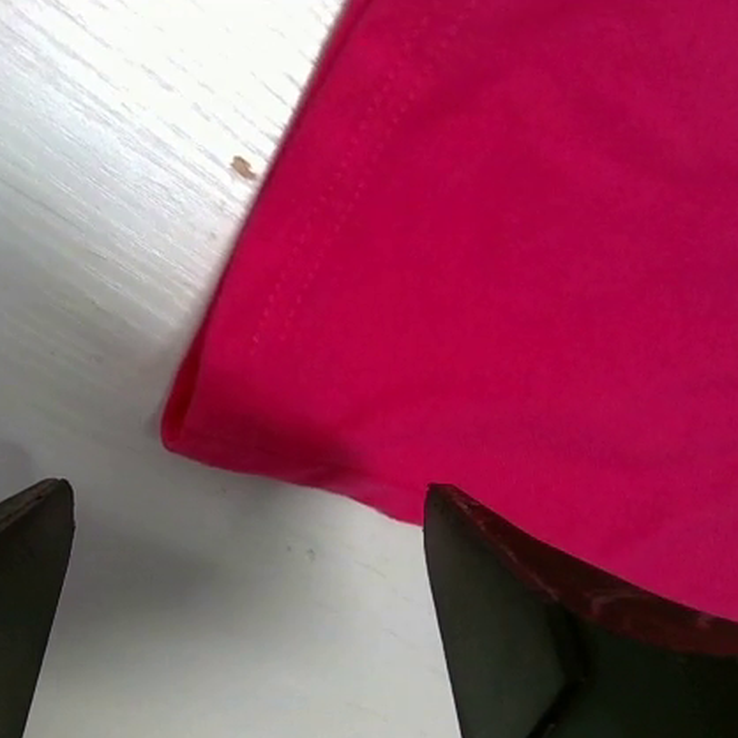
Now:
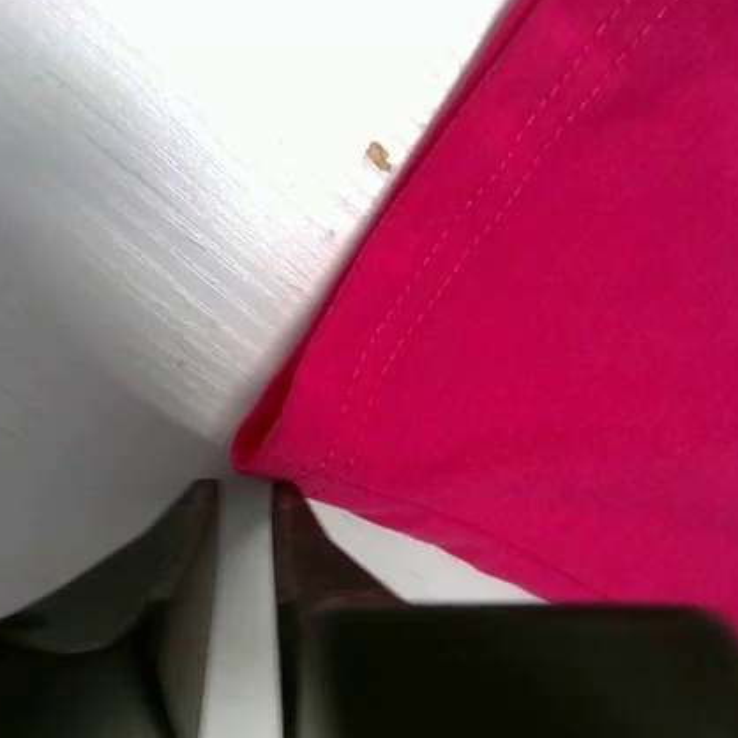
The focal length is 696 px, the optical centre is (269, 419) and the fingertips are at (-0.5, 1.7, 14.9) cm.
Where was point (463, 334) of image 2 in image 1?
[339, 310]
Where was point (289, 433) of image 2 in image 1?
[204, 411]
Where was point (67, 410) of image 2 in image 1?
[8, 409]
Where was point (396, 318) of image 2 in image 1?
[278, 302]
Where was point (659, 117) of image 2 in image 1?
[474, 113]
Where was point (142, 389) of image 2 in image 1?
[70, 384]
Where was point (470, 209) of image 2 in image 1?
[325, 203]
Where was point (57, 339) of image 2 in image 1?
out of view
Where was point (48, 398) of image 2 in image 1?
out of view
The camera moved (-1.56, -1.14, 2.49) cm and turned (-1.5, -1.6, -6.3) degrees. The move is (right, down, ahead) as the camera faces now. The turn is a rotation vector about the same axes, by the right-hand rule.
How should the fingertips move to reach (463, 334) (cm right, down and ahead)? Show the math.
Match in image 1: (339, 310)
Lens distortion: small
With the camera's turn undone = (339, 310) rotated by (1.5, 1.6, 6.3) degrees = (372, 300)
Parallax in x = 372 - 463 = -91 px
Pixels from centre = 372 - 269 = 103 px
Depth = (focal length * move right - pixels from centre * move ahead) / parallax = (696 * (-1.56) - 103 * 2.49) / (-91) = (-1085.76 - 256.47) / (-91) = -1342.23 / (-91) = 14.7 cm
Right of the camera = (x - centre x) * depth / focal length = (463 - 269) * 14.7 / 696 = 4.1 cm
Down from the camera = (y - centre y) * depth / focal length = (334 - 419) * 14.7 / 696 = -1.8 cm
From the fingertips = (right, down, depth) - fingertips = (4.1, -1.8, 14.7) - (-0.5, 1.7, 14.9) = (4.6, -3.5, -0.2) cm
Between the fingers? no
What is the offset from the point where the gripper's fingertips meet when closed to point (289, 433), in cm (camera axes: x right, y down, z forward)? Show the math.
Match in image 1: (204, 411)
Lens distortion: small
With the camera's turn undone = (204, 411) rotated by (1.5, 1.6, 6.3) degrees = (226, 387)
Parallax in x = 226 - 289 = -63 px
Pixels from centre = 226 - 269 = -43 px
Depth = (focal length * move right - pixels from centre * move ahead) / parallax = (696 * (-1.56) - (-43) * 2.49) / (-63) = (-1085.76 - (-107.07)) / (-63) = -978.69 / (-63) = 15.5 cm
Right of the camera = (x - centre x) * depth / focal length = (289 - 269) * 15.5 / 696 = 0.4 cm
Down from the camera = (y - centre y) * depth / focal length = (433 - 419) * 15.5 / 696 = 0.3 cm
From the fingertips = (right, down, depth) - fingertips = (0.4, 0.3, 15.5) - (-0.5, 1.7, 14.9) = (0.9, -1.4, 0.6) cm
Between the fingers? maybe
